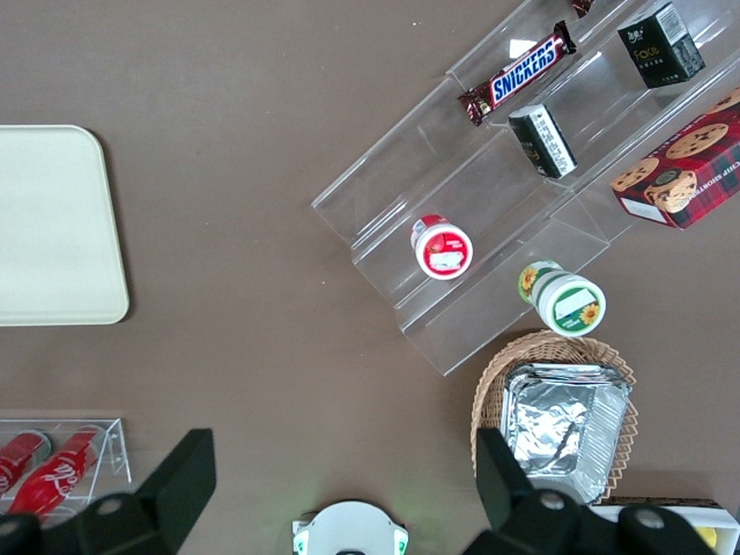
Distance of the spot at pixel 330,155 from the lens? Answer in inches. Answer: Close to 22.2 in.
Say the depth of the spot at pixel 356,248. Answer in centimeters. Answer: 59.4 cm or so.
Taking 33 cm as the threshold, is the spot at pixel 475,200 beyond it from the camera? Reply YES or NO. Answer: YES
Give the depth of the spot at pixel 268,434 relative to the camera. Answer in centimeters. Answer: Close to 68.1 cm.
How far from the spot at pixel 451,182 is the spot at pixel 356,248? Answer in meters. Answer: Around 0.146 m, point to point.
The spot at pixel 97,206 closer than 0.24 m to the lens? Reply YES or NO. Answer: NO
